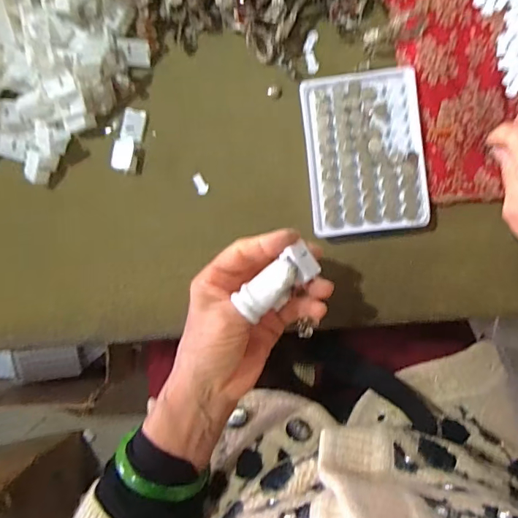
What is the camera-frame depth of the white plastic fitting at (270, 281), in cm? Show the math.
Edges: (240, 314), (311, 253)
Real span across the view ≈ 6.6 cm
Span in the image = √((311 − 240)² + (314 − 253)²) = 94 px
Focal length ≈ 440 px
Distance from the camera = focal length × real span ÷ span in the image = 440 × 6.6 ÷ 94 = 30.9 cm
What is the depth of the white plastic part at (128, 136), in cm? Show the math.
Edges: (132, 107), (125, 173)
Real span across the view ≈ 5.9 cm
Span in the image = √((132 − 125)² + (173 − 107)²) = 66 px
Distance from the camera = focal length × real span ÷ span in the image = 440 × 5.9 ÷ 66 = 39.3 cm
